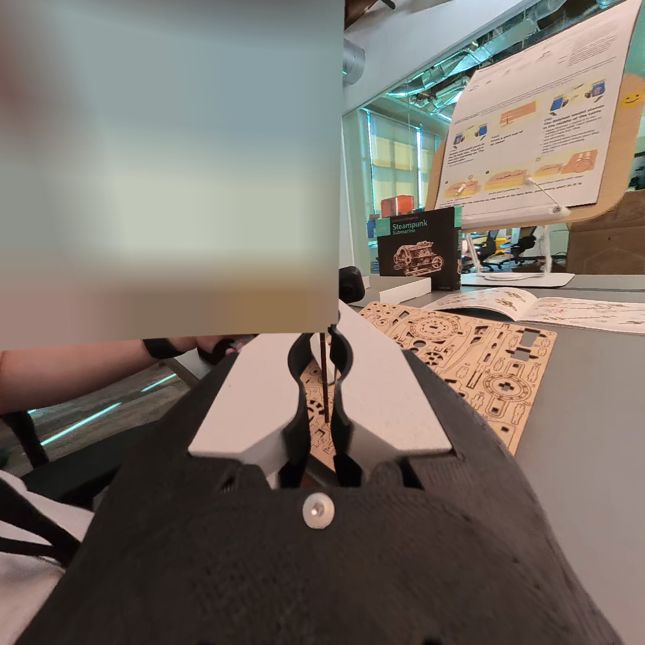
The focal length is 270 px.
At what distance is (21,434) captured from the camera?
0.59m

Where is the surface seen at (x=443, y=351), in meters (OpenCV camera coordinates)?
(0.092, 0.022, 0.206)

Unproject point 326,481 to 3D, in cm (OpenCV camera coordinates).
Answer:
(0.2, 9.1, 15.5)

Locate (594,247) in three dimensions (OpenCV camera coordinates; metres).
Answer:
(2.145, -0.590, 2.135)

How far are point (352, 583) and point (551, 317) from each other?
432 mm

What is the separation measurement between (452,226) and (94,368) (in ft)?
2.02

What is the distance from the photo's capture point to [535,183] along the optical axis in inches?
19.96

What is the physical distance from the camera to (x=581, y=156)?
18.30 inches

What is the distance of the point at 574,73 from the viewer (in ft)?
1.58

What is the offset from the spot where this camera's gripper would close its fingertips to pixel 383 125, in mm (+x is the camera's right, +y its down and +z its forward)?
(1012, -3253, 4333)

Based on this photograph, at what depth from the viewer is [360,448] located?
0.07 meters

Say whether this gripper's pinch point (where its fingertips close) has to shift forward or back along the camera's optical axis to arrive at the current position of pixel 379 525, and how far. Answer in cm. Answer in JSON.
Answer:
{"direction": "back", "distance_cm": 10.5}

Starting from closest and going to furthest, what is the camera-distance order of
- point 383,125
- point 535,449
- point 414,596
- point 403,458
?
point 414,596 → point 403,458 → point 535,449 → point 383,125

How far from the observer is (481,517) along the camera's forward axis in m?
0.05

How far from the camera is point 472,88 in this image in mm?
646

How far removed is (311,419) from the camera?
18.5 centimetres

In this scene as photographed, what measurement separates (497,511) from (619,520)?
0.408 ft

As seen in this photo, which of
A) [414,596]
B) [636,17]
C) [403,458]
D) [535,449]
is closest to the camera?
[414,596]

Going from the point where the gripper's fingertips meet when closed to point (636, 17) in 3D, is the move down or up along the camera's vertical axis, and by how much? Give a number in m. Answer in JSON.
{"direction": "up", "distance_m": 0.489}

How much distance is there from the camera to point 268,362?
0.09 metres

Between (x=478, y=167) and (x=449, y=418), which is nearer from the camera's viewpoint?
(x=449, y=418)

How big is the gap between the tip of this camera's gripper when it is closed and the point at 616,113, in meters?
0.65

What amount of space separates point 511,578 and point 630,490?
0.15 m

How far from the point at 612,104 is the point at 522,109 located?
139 millimetres

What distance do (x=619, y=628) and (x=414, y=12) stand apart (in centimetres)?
395.2

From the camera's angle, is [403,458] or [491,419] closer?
[403,458]

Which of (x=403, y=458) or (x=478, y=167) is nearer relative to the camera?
(x=403, y=458)
